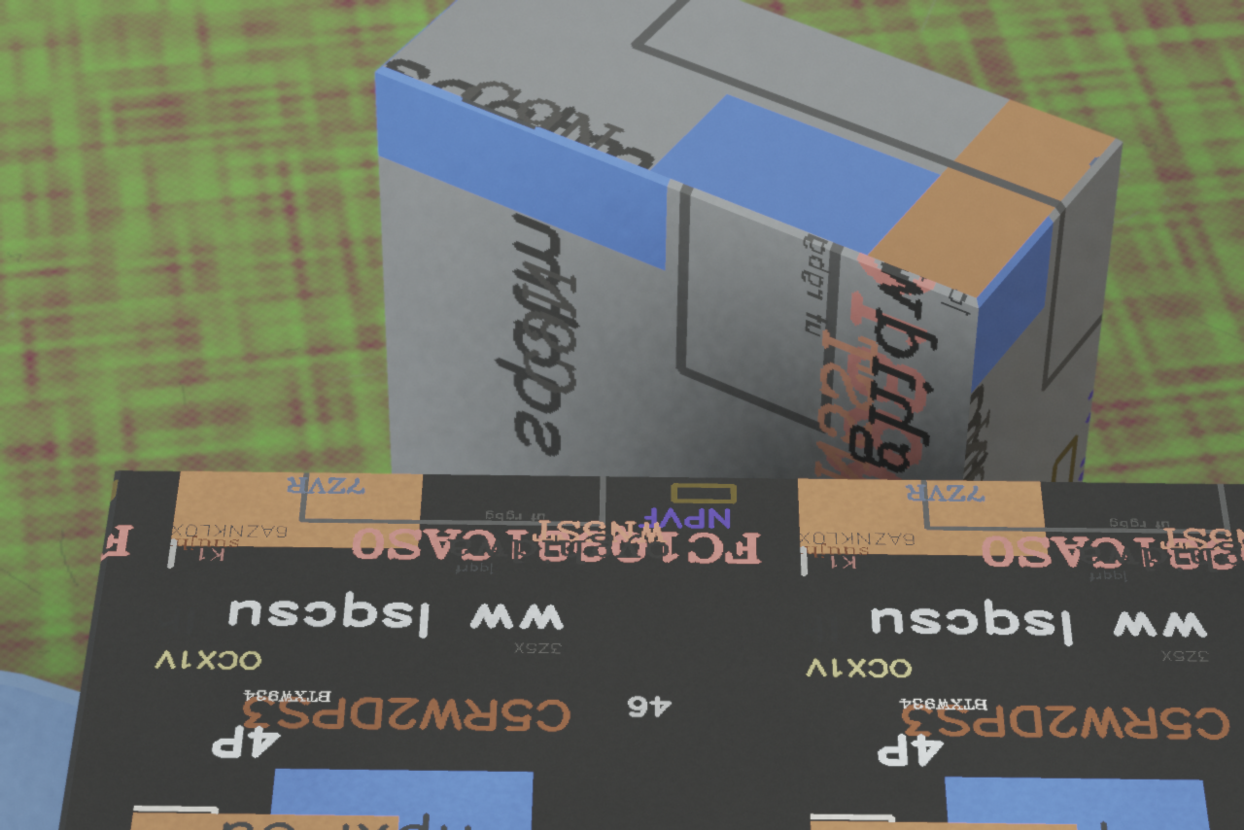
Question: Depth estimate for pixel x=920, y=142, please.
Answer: 51.1 centimeters

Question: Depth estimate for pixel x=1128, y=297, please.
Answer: 76.7 centimeters

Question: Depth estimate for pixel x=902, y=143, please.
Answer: 51.1 centimeters

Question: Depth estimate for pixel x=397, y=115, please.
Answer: 52.5 centimeters

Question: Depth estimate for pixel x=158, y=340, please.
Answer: 75.4 centimeters

